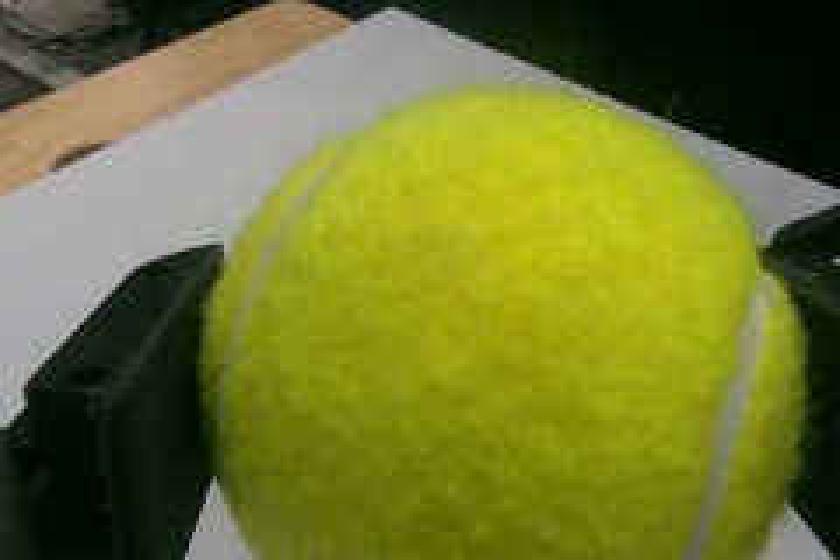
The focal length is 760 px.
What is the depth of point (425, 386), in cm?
7.5
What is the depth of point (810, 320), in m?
0.09
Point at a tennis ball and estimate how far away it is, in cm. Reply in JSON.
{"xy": [502, 355], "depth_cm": 7.4}
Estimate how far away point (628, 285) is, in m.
0.07
